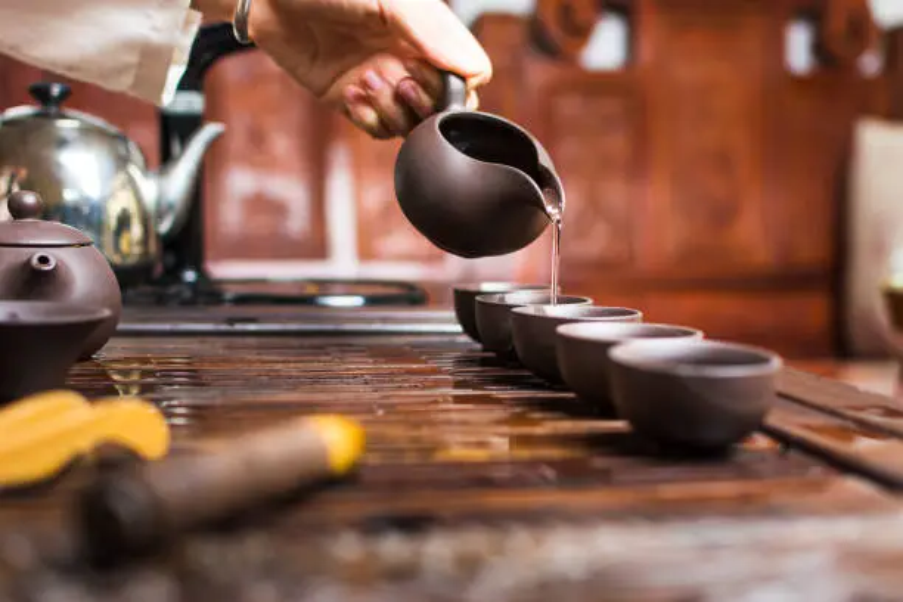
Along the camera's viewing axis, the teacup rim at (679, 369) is 0.51 meters out.
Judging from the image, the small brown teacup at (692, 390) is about 0.06 meters long.
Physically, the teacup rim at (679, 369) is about 0.07 meters in length.
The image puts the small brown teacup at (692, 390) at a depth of 0.50 meters.
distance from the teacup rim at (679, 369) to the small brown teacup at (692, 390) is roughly 0.01 meters
